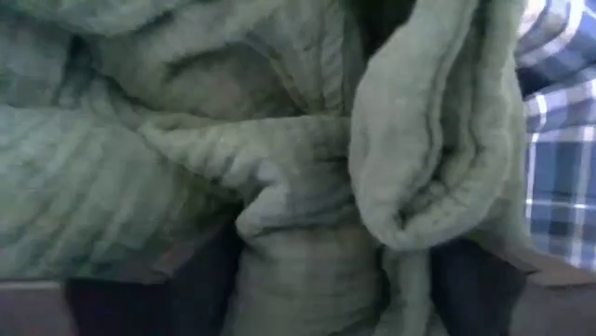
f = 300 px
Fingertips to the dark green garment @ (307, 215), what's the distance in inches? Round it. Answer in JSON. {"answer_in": 1}
